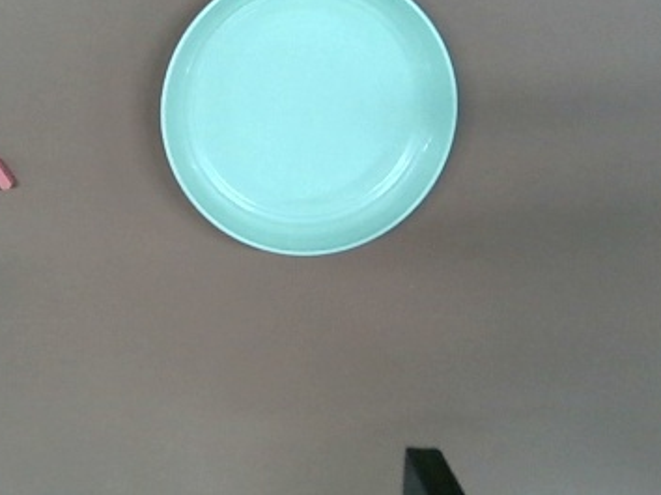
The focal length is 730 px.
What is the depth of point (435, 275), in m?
0.55
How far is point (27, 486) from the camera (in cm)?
60.5
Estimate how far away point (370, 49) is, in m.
0.49
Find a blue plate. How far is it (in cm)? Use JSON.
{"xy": [309, 94], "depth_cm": 49.8}
